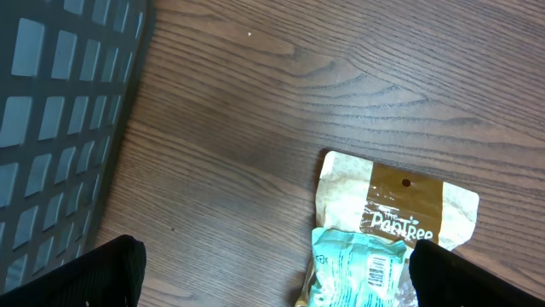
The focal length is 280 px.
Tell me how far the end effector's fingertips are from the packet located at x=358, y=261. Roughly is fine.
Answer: roughly 17 centimetres
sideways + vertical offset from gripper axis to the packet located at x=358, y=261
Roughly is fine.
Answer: 7 centimetres to the right and 11 centimetres down
